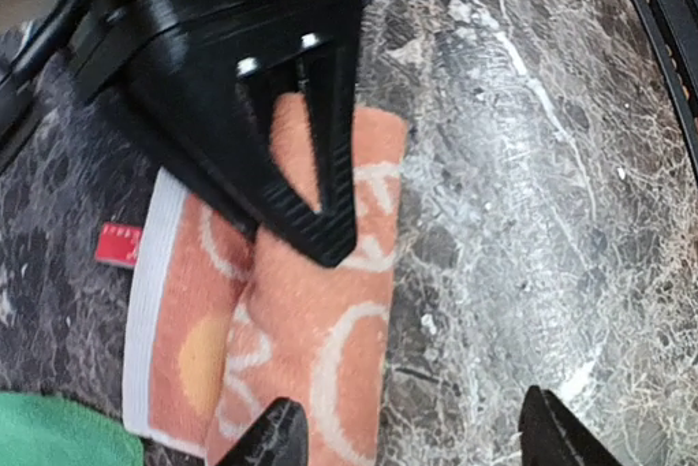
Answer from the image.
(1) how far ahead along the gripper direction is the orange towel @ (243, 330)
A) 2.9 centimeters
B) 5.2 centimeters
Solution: A
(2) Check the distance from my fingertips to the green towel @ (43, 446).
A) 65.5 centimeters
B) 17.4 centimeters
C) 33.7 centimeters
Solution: B
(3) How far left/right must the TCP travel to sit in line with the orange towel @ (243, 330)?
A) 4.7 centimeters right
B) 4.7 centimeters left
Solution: B
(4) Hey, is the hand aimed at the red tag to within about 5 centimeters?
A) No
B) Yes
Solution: A
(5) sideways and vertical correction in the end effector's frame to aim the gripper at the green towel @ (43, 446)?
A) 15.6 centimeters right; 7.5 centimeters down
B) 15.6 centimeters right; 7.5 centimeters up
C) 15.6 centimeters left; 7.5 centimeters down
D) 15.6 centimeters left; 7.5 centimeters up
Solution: C
